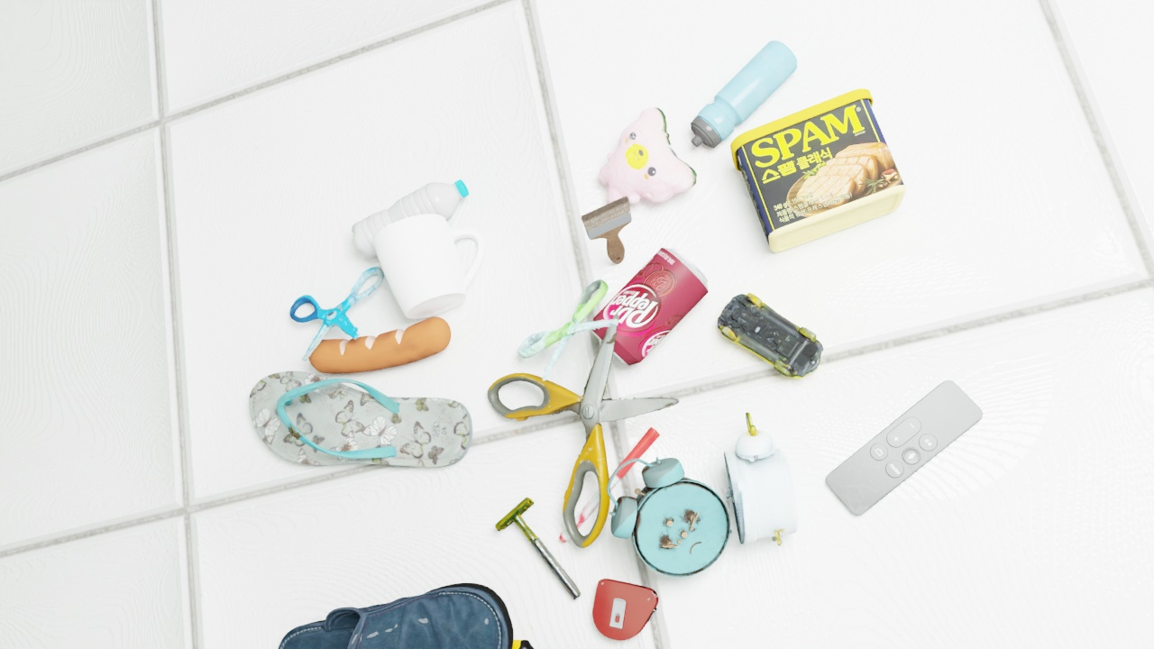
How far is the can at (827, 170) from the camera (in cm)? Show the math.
Edge pixels: (751, 199), (889, 148)
Physical span across the line of sight ≈ 14.0 cm
Apparent span = sqrt((889 - 751)^2 + (199 - 148)^2) = 147 px
Focal length ≈ 830 px
Distance from the camera = focal length * physical span / apparent span = 830 * 14.0 / 147 = 79.0 cm
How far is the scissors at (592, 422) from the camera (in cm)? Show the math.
Edge pixels: (492, 383), (597, 538)
Physical span across the line of sight ≈ 18.0 cm
Apparent span = sqrt((597 - 492)^2 + (538 - 383)^2) = 187 px
Distance from the camera = focal length * physical span / apparent span = 830 * 18.0 / 187 = 79.9 cm
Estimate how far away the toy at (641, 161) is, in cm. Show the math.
Edge pixels: (642, 111), (684, 192)
Physical span across the line of sight ≈ 9.4 cm
Apparent span = sqrt((684 - 642)^2 + (192 - 111)^2) = 91 px
Distance from the camera = focal length * physical span / apparent span = 830 * 9.4 / 91 = 85.7 cm
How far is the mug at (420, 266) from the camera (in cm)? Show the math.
Edge pixels: (374, 255), (481, 255)
Physical span across the line of sight ≈ 11.4 cm
Apparent span = 481 - 374 = 107 px
Distance from the camera = focal length * physical span / apparent span = 830 * 11.4 / 107 = 88.4 cm
